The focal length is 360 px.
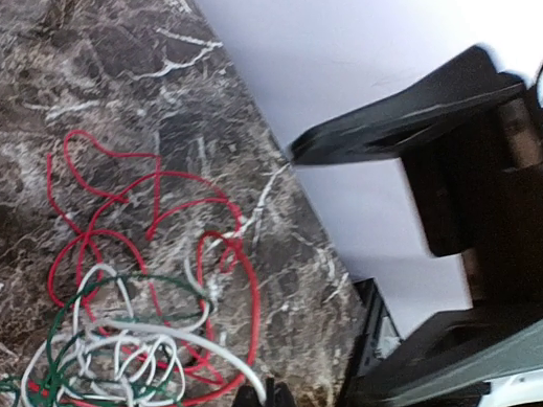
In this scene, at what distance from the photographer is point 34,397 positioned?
5.12 inches

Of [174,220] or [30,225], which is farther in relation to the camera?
[174,220]

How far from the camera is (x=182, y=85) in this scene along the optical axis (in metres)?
0.324

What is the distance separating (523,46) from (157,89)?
435 mm

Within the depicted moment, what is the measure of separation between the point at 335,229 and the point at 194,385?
0.370 meters

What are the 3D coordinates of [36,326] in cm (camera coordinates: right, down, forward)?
(-11.9, 6.2, 14.7)

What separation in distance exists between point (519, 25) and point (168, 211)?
0.460m

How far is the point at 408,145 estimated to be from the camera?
0.136 metres

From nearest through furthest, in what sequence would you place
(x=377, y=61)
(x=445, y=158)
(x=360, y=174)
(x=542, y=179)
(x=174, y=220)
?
1. (x=542, y=179)
2. (x=445, y=158)
3. (x=174, y=220)
4. (x=377, y=61)
5. (x=360, y=174)

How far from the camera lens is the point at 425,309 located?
0.555 m

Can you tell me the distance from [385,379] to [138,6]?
1.210ft

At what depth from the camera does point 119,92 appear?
0.252 m

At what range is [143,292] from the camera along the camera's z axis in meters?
0.212

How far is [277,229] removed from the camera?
37.2 centimetres

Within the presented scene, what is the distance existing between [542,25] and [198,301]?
50.2 centimetres

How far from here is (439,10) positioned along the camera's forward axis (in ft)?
1.229

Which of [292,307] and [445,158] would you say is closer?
[445,158]

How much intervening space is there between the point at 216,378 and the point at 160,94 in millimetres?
233

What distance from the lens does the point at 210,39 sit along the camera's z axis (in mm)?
402

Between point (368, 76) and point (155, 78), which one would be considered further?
point (368, 76)

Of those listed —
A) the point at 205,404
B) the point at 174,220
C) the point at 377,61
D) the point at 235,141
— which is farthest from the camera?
the point at 377,61

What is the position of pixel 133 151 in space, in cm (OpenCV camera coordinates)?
(-10.0, -3.8, 24.6)

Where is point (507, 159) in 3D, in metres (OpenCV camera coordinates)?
(0.089, -0.017, 0.115)
